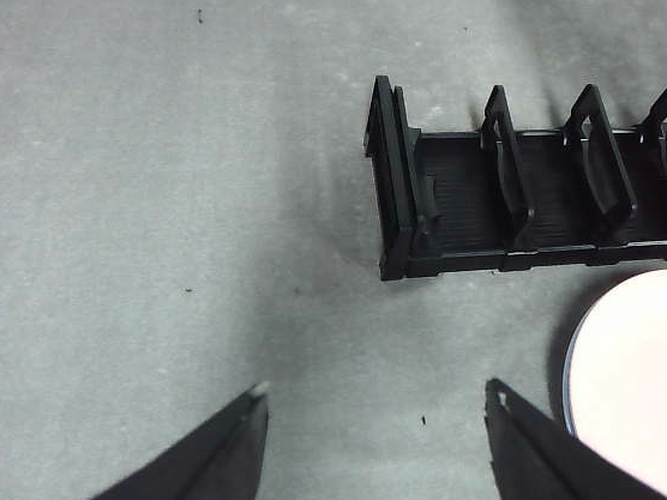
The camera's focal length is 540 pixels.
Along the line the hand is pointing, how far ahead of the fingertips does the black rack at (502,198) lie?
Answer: 0.292m.
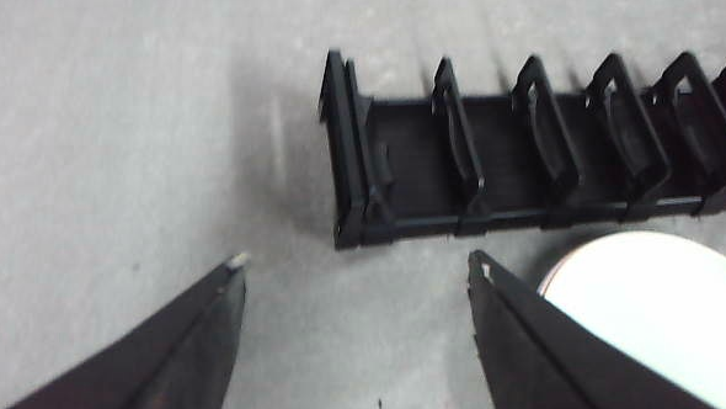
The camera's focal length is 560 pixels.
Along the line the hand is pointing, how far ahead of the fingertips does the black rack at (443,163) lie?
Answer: 0.303m.
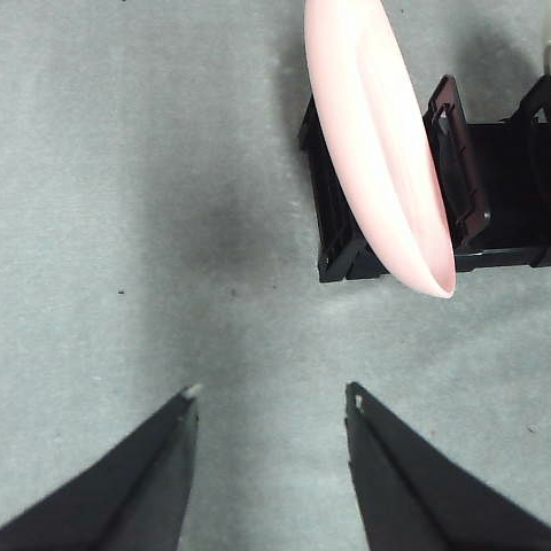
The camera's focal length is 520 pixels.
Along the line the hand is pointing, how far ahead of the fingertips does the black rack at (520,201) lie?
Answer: 0.273m.
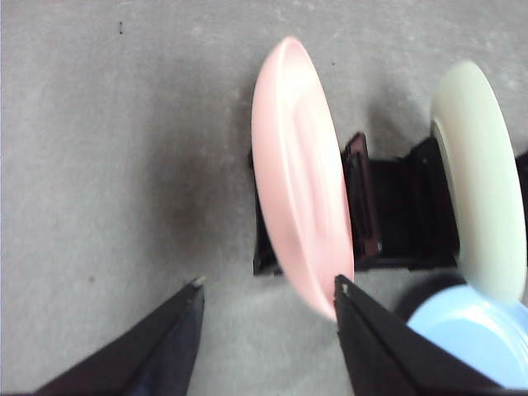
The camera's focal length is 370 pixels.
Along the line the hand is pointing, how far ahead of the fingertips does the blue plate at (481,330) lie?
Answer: 0.200m.
